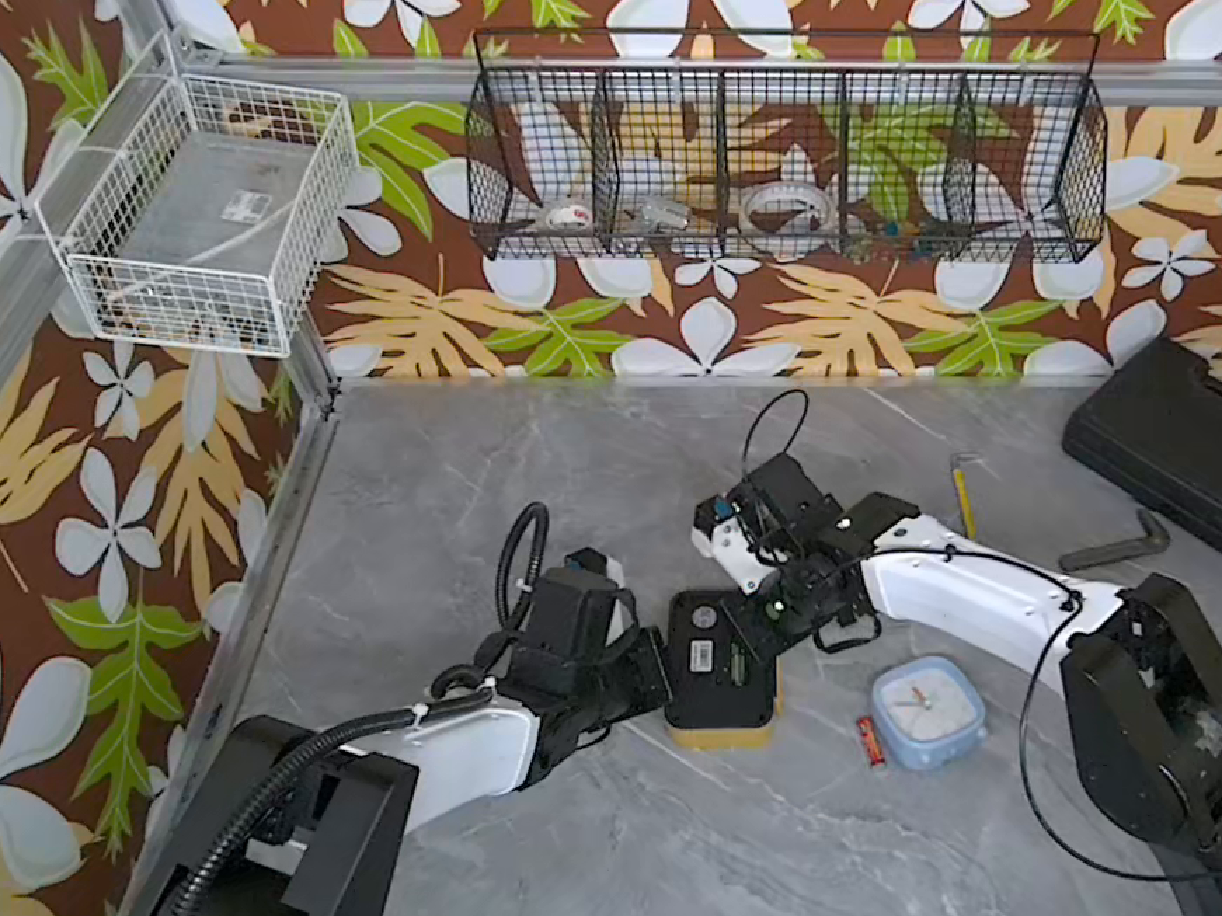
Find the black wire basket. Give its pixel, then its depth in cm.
(609, 139), 98.4 cm
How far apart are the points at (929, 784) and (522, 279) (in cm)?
69.7
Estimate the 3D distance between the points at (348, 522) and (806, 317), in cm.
55.7
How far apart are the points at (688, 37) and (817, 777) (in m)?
0.682
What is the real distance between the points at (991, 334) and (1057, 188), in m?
0.230
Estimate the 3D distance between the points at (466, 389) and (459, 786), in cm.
73.8
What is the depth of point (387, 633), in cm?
101.3
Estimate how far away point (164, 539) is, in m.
0.956
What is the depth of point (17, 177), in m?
0.756
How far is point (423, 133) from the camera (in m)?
1.014
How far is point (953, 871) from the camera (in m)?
0.875
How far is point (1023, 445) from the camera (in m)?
1.184
